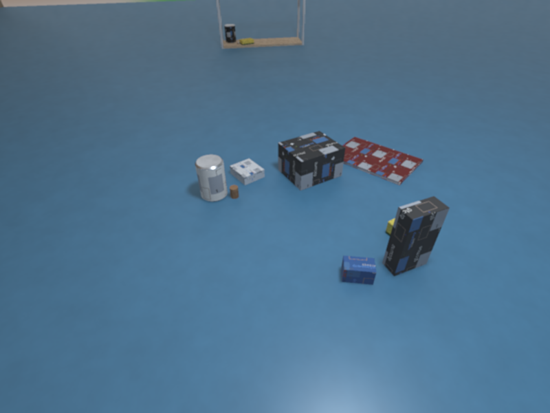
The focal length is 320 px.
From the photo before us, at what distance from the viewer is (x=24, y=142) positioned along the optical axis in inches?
46.70

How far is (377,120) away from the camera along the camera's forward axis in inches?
50.40

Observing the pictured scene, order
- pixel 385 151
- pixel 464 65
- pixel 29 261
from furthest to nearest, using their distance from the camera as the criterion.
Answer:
1. pixel 464 65
2. pixel 385 151
3. pixel 29 261

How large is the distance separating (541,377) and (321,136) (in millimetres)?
724

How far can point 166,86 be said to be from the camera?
64.47 inches

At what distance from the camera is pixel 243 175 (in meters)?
0.941

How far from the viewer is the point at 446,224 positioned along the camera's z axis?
803 millimetres

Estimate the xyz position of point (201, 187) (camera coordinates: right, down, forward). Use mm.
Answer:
(-199, -51, 870)

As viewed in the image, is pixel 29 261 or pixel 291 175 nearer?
pixel 29 261

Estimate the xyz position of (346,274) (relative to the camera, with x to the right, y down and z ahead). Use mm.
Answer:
(144, 139, 656)

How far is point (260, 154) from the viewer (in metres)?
1.088

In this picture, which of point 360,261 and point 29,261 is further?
point 29,261

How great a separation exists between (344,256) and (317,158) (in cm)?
31.9

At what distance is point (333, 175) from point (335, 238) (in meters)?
0.252

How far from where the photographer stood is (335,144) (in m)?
0.935

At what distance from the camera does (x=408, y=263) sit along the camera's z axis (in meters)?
0.670

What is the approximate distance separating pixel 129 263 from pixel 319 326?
1.431 ft
